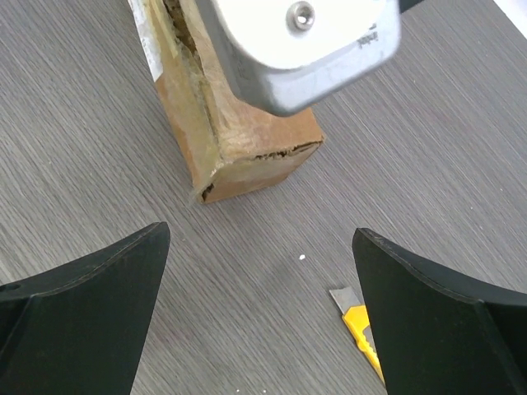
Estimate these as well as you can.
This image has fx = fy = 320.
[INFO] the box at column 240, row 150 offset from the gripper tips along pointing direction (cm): 5.0
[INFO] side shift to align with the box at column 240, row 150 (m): left 0.010
